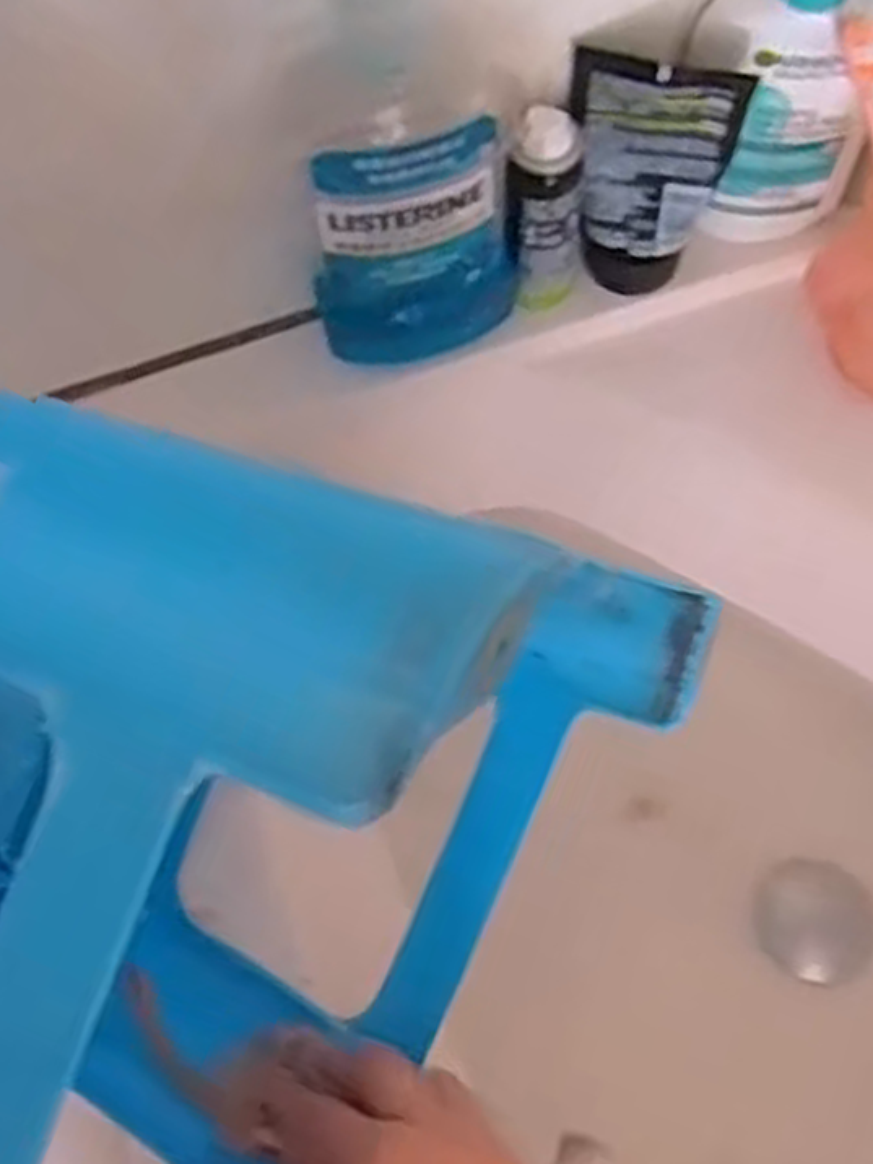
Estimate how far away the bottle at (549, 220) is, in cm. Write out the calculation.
Endpoints: (544, 104), (544, 310)
True size ≈ 9.2 cm
Apparent size = 310 - 104 = 206 px
Focal length ≈ 1220 px
Distance from the camera = focal length · true size / apparent size = 1220 · 9.2 / 206 = 54.5 cm
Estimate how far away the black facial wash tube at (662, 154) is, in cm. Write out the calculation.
Endpoints: (631, 54), (631, 295)
True size ≈ 10.7 cm
Apparent size = 295 - 54 = 241 px
Distance from the camera = focal length · true size / apparent size = 1220 · 10.7 / 241 = 54.2 cm
